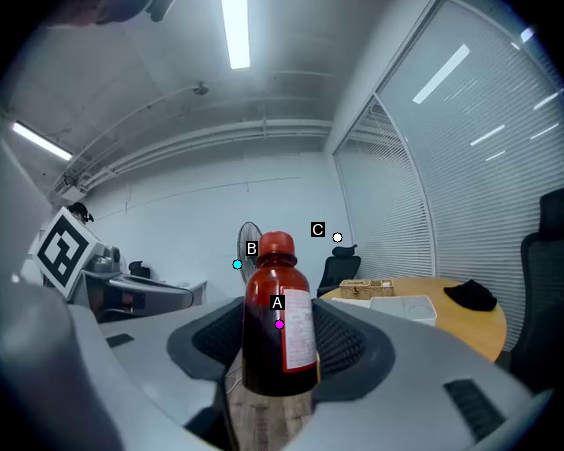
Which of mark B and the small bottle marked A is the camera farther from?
Mark B is further.

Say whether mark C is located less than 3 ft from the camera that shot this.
No.

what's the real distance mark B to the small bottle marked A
Best guess: 6.1 ft.

